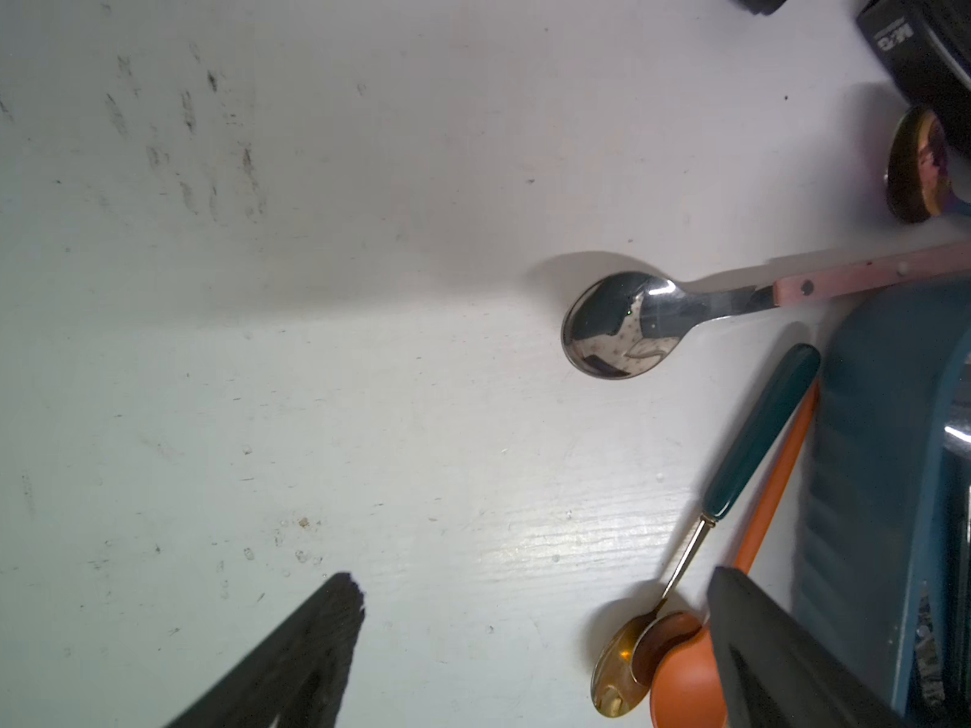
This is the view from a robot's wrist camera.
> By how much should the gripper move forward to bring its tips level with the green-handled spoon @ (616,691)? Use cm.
4.6
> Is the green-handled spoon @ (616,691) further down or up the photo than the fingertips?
down
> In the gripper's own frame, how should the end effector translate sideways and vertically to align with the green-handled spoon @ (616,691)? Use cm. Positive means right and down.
+3.6, +13.5
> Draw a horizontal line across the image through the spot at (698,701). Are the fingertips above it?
yes
